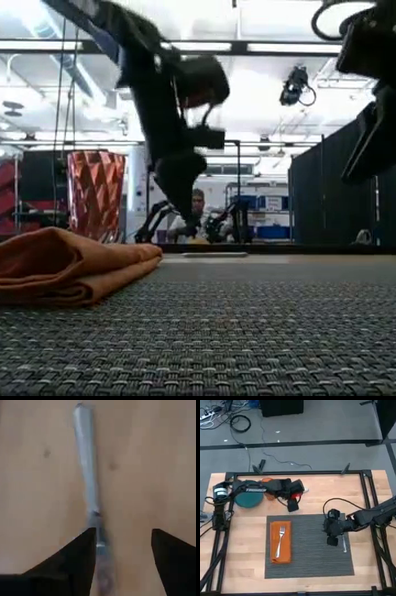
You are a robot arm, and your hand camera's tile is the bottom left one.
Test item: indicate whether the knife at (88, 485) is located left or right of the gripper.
Going by the photo, left.
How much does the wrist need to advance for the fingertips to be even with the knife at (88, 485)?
7.3 cm forward.
